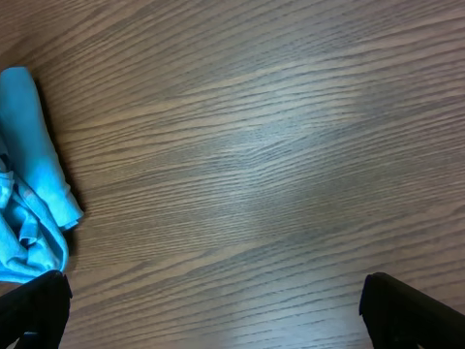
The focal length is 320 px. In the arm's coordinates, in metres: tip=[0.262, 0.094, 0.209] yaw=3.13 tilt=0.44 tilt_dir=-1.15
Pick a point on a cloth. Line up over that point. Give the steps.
Cloth: at (3, 205)
Going straight down, the gripper lands at: (259, 202)
Error right in the picture ≈ -0.247 m
Error up in the picture ≈ -0.004 m
Picture right, in the arm's axes = (cos(yaw), sin(yaw)) = (cos(3.13), sin(3.13)) = (-1.000, 0.012)
Picture up, in the arm's axes = (-sin(yaw), cos(yaw)) = (-0.012, -1.000)
Move = error right × picture right + error up × picture up = -0.247 × (-1.000, 0.012) + (-0.004) × (-0.012, -1.000) = (0.247, 0.001) m
New position = tip + move = (0.262, 0.094) + (0.247, 0.001) = (0.509, 0.095) m
Length of the move = √(0.247² + 0.001²) = 0.247 m
Lined up already (within 0.02 m)? 0.247 ≥ 0.02, so no
